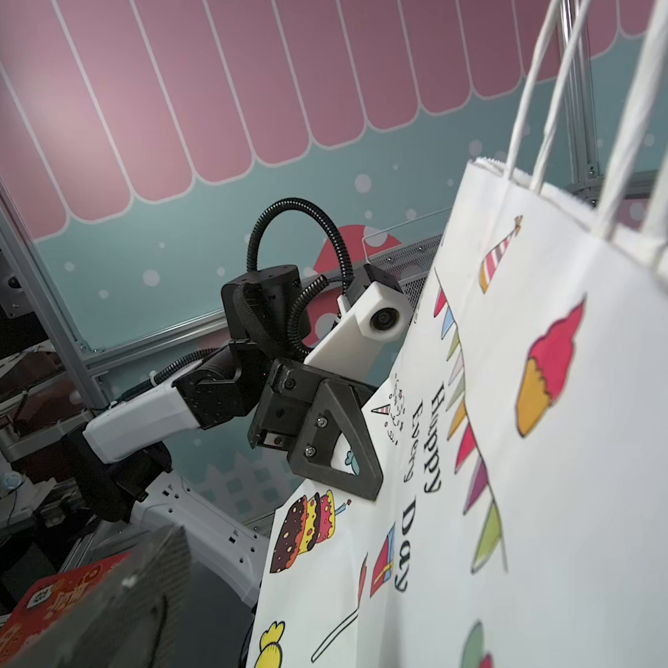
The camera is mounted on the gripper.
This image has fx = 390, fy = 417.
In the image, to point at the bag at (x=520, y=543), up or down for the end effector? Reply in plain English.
Up, in the camera frame.
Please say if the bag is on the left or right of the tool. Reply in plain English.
Right, I think.
